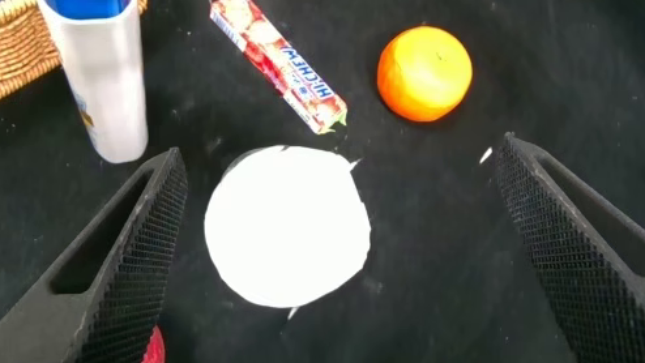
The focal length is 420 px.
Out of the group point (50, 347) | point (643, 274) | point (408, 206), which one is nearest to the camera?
point (50, 347)

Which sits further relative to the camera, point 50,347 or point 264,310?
point 264,310

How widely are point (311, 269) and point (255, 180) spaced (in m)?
0.065

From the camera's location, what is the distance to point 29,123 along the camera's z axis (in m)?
0.255

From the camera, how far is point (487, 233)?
350 mm

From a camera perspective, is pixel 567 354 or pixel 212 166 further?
pixel 567 354

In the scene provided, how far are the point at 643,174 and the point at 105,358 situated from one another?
1.704ft

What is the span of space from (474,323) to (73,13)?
0.315 m

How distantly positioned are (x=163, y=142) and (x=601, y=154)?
0.411 metres

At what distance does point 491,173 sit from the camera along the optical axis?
371 millimetres

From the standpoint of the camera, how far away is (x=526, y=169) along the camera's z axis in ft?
0.346

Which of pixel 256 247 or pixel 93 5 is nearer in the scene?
pixel 93 5

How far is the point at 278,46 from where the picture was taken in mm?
313

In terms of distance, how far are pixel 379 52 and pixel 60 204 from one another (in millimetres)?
271

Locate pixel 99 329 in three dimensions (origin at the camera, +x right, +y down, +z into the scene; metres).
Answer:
(-0.036, 0.024, 0.068)

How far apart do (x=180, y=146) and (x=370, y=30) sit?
0.652 ft

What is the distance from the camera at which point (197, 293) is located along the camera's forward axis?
260mm

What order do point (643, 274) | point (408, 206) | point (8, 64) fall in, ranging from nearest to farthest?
point (643, 274) → point (8, 64) → point (408, 206)

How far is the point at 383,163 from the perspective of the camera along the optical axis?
33.6 cm

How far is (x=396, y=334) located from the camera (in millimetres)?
296

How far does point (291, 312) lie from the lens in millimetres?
276

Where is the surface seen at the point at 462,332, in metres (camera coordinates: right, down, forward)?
(0.103, 0.111, 0.315)

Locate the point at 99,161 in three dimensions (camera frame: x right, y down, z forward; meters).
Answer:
(-0.142, -0.013, 0.263)
